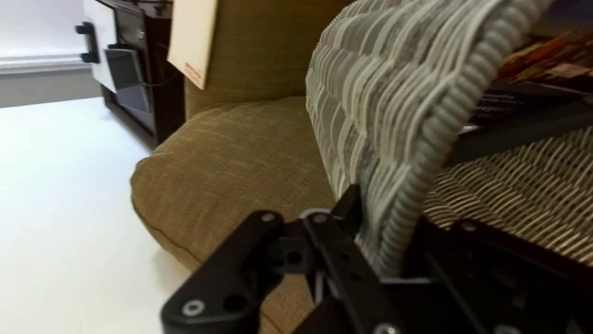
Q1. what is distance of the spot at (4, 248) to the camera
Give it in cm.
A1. The depth is 65.4 cm.

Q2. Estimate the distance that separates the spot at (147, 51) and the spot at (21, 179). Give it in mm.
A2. 447 mm

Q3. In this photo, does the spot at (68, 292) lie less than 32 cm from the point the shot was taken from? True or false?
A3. false

